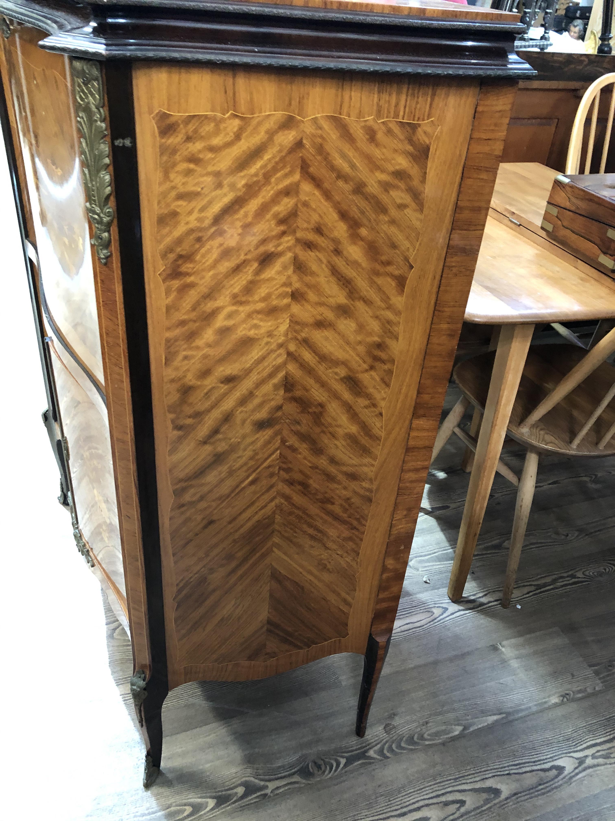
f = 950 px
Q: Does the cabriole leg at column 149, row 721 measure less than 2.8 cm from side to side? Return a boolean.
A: false
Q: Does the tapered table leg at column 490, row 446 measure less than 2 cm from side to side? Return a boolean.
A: false
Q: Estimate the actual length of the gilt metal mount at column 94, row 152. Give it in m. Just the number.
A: 0.254
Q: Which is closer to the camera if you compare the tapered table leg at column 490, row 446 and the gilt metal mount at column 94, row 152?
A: gilt metal mount
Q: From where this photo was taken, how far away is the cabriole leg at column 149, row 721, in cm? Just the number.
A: 166.8
